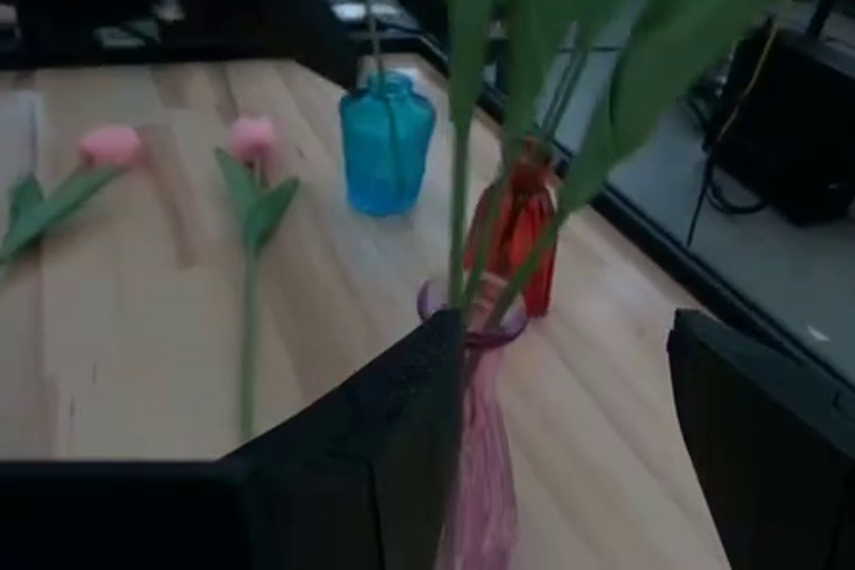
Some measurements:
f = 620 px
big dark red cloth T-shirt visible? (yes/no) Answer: no
